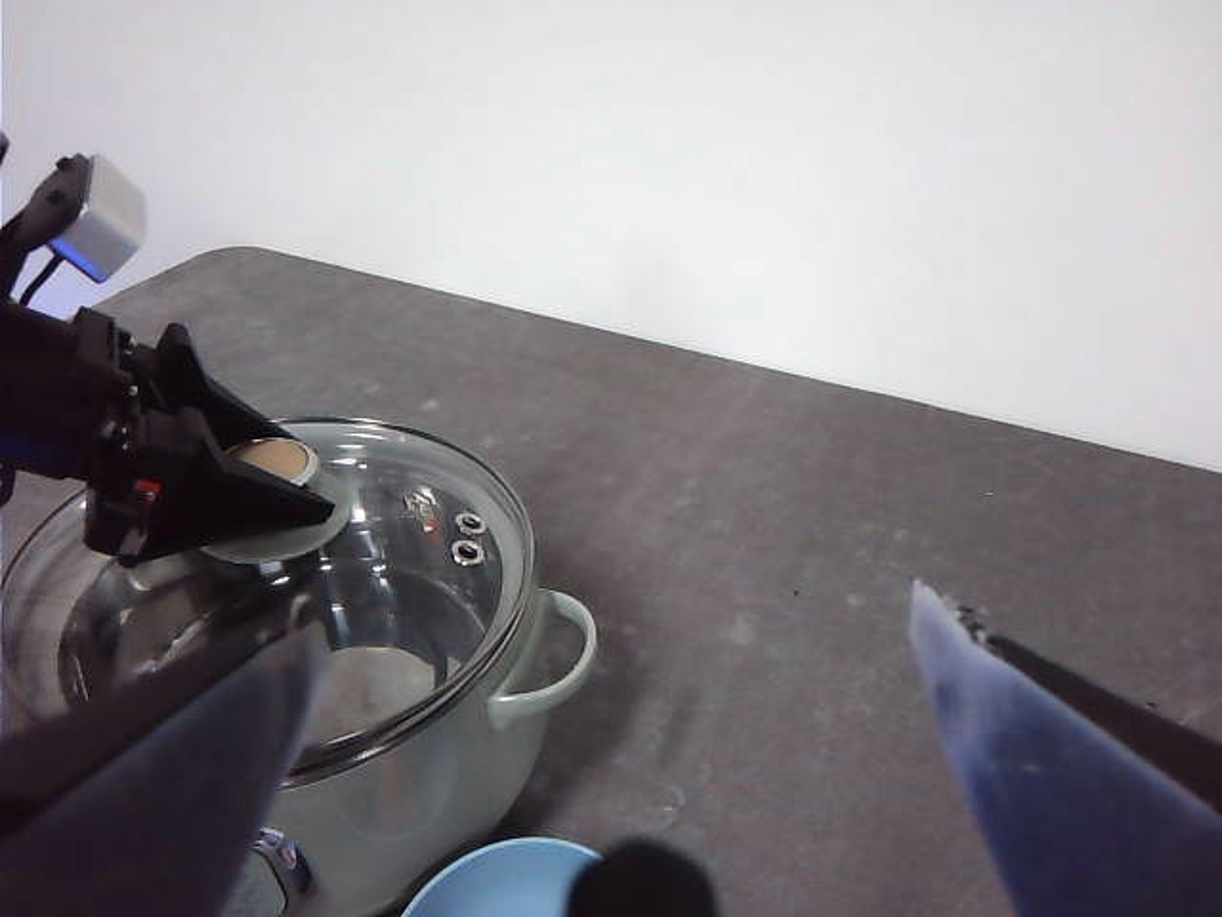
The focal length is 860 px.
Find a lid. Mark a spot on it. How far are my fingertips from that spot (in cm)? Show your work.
Where the fingertips would meet: pixel (625, 621), depth ≈ 13.4 cm
Lid: pixel (417, 591), depth ≈ 50.6 cm
Forward = object depth − fingertip depth = 50.6 − 13.4 = 37.2 cm
Right of the fingertips ≈ -12.3 cm
Down from the fingertips ≈ 5.4 cm
Total distance = √(forward² + right² + down²) = √(37.2² + (-12.3)² + 5.4²) = 39.6 cm
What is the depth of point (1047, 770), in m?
0.10
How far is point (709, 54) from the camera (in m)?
0.71
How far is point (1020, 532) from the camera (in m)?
0.66
